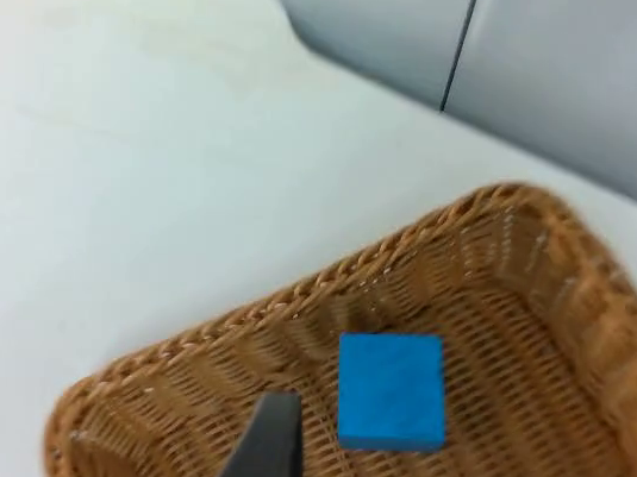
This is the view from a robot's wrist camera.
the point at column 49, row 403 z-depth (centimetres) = 40.8
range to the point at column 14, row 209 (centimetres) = 44.3
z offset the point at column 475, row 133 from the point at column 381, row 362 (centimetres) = 10.6
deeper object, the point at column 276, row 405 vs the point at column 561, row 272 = point at column 561, row 272
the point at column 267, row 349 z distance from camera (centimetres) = 38.2
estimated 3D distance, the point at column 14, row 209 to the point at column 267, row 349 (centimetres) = 18.7
